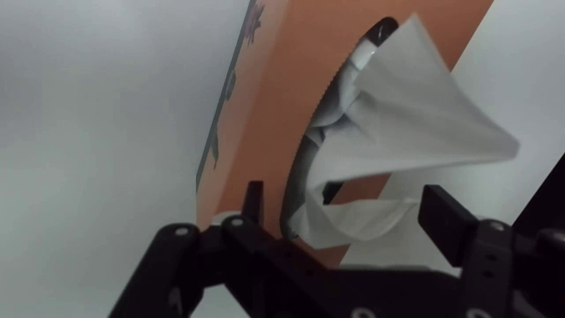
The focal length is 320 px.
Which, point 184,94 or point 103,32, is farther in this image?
point 184,94

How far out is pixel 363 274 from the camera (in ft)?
0.31

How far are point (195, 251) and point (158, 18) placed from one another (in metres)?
0.23

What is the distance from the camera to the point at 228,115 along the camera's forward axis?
0.790 ft

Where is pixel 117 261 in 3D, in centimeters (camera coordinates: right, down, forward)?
(-18.9, 11.5, 36.9)

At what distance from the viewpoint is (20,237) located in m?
0.33

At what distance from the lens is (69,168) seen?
0.30m

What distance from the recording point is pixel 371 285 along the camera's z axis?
3.52 inches

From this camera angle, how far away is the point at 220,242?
11.4 cm

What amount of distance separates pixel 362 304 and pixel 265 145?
13.9 centimetres

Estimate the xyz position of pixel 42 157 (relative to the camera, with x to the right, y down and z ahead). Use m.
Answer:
(-0.219, -0.003, 0.294)

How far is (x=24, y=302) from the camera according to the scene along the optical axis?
1.196 ft

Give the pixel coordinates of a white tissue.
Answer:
(411, 128)

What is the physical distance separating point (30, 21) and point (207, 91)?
13.9 cm

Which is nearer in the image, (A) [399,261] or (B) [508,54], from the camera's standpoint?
(B) [508,54]

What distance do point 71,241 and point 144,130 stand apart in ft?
0.50

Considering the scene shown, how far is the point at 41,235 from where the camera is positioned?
33.1 cm

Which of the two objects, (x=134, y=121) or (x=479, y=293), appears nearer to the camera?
(x=479, y=293)
